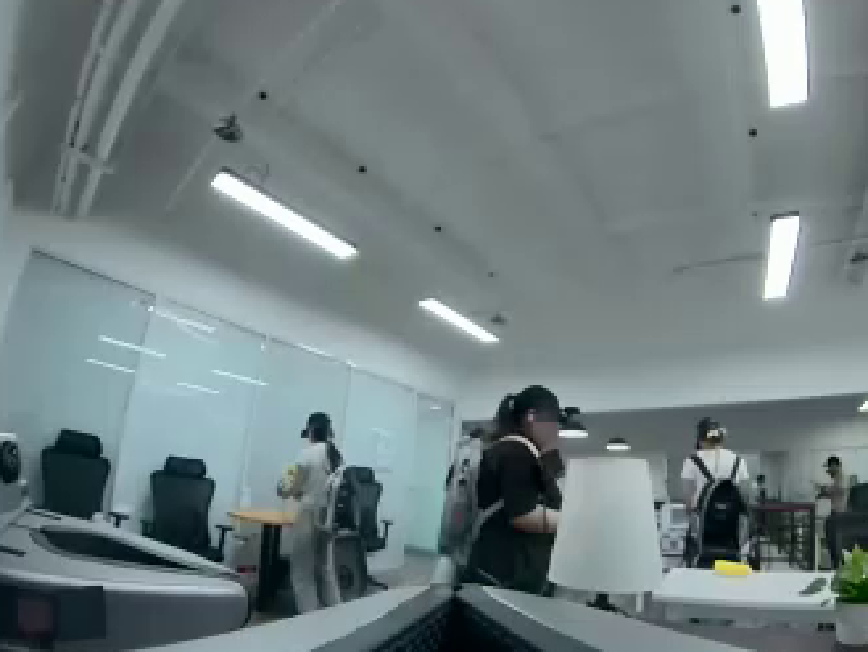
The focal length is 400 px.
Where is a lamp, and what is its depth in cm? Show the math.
Location: (610, 537)
Endpoints: (604, 593), (612, 458)
Span in the image = √((612 - 604)² + (593 - 458)²) = 135 px
Actual span ≈ 17.0 cm
Distance = focal length · actual span / span in the image = 400 · 17.0 / 135 = 50.4 cm
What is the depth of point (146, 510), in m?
2.48
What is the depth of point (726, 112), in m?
2.17
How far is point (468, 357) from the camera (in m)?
5.75
